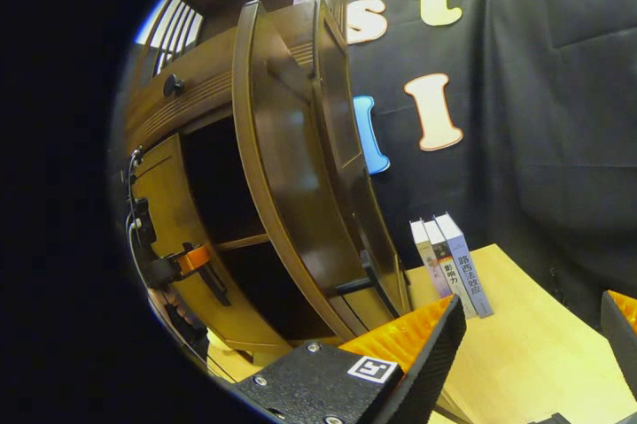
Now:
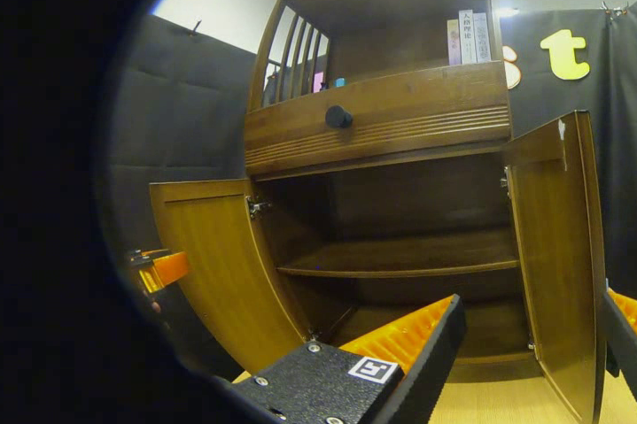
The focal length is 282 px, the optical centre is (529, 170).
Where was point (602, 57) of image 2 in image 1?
[478, 2]
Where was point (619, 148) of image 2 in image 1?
[492, 94]
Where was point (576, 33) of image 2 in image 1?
out of view
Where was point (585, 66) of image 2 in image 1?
[457, 11]
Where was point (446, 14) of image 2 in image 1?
out of view
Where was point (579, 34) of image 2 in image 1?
out of view
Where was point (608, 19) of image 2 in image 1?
out of view
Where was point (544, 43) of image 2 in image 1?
out of view
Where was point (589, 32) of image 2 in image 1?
out of view
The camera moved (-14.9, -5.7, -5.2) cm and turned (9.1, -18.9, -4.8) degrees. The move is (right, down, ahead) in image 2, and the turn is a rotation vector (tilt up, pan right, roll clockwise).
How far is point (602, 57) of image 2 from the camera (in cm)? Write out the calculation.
Match in image 1: (478, 2)
Lens distortion: too large to triangulate
Depth ≈ 123.2 cm
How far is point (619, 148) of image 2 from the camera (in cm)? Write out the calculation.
Match in image 1: (492, 94)
Lens distortion: too large to triangulate
Depth ≈ 119.6 cm
